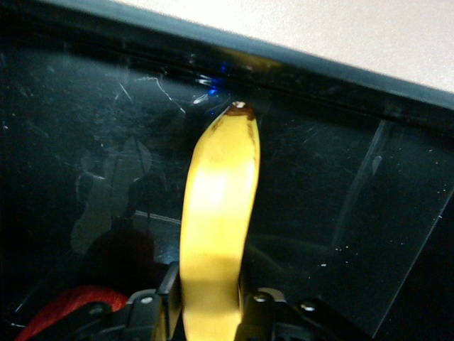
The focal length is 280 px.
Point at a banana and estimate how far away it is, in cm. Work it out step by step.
Position in the image: (223, 174)
Edge pixels: (182, 217), (248, 225)
Size in pixels = sqrt((248 - 182)^2 + (225 - 217)^2) = 66 px
Physical size: about 3.3 cm
Distance = focal length * physical size / size in pixels = 280 * 3.3 / 66 = 14.0 cm
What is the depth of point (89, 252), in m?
0.199
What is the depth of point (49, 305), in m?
0.186
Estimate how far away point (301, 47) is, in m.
0.159
